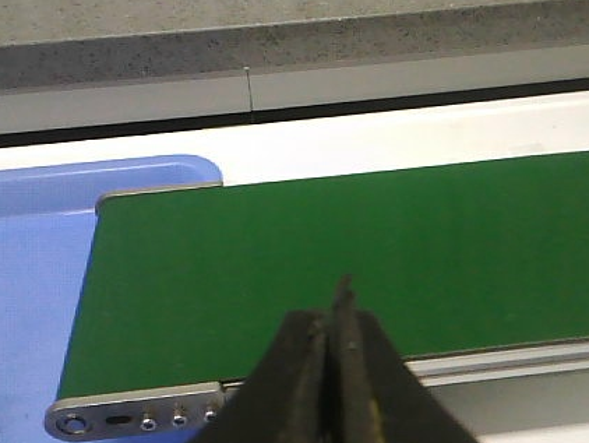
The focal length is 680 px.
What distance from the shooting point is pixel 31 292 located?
473mm

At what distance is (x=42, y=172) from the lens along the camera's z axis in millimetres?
526

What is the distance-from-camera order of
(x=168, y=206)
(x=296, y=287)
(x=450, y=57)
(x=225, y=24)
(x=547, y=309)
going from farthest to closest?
(x=450, y=57) → (x=225, y=24) → (x=168, y=206) → (x=296, y=287) → (x=547, y=309)

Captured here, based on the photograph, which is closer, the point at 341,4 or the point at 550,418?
the point at 550,418

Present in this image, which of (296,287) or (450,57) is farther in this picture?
(450,57)

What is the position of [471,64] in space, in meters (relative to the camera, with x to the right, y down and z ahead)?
(0.158, -0.140, 0.601)

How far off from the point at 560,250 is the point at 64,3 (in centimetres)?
46.2

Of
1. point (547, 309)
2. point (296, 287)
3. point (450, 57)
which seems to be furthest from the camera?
point (450, 57)

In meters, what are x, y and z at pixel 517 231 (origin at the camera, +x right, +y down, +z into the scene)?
(0.129, 0.006, 0.391)

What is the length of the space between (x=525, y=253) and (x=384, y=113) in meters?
0.274

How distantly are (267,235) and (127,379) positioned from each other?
116mm

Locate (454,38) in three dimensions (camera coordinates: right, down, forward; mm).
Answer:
(138, -158, 580)

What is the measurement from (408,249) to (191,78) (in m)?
0.292

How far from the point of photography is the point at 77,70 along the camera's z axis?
569mm

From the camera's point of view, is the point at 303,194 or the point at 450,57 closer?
the point at 303,194

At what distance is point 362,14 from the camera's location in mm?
561

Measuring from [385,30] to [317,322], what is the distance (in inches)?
19.51

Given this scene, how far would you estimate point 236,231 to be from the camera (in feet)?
1.340

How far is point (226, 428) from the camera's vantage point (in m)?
0.079

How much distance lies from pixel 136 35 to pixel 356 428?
52.0 centimetres

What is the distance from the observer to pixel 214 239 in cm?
40.3

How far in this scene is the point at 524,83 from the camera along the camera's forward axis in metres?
0.625

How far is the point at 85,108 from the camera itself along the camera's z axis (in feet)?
1.991
